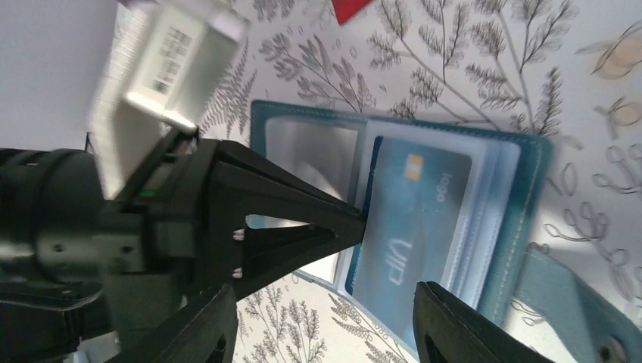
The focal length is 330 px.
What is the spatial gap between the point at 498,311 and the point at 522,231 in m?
0.035

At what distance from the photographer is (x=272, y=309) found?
23.5 centimetres

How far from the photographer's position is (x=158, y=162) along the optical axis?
133mm

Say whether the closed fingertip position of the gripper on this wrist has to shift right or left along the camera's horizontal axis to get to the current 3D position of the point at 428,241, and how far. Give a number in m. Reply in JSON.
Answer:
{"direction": "right", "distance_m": 0.045}

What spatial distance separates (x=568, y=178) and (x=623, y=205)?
0.017 meters

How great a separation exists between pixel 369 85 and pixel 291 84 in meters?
0.061

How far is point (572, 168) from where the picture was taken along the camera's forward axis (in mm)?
116

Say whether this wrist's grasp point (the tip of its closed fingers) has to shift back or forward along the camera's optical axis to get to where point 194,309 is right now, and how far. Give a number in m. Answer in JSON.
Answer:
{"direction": "back", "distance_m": 0.021}

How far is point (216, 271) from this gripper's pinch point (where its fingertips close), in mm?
66

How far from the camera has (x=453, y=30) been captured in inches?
5.58

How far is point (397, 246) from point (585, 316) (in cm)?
7.2

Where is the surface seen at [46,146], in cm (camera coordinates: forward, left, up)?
(51.0, 43.8, 6.1)

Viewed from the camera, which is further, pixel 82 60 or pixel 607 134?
pixel 82 60

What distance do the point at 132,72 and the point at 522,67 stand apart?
14.0cm

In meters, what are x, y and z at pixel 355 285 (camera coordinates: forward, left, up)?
(0.174, -0.018, -0.054)

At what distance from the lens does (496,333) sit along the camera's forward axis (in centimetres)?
6.1

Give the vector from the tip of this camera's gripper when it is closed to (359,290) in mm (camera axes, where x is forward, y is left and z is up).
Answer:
(75, -18, -22)

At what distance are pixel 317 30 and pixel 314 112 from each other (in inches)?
1.93

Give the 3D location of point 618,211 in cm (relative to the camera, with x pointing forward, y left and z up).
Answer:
(10.8, -9.9, -0.9)

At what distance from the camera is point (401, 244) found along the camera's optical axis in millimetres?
152

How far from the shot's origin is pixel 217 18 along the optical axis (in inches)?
3.93

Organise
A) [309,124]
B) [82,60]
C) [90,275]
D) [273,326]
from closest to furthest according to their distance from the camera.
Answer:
[90,275] < [309,124] < [273,326] < [82,60]

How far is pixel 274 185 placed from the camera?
14.2cm

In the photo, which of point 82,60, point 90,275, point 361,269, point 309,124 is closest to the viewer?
point 90,275

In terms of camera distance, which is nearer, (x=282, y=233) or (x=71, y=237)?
(x=71, y=237)

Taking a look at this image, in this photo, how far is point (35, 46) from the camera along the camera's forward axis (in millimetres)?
428

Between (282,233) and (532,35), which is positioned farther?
(282,233)
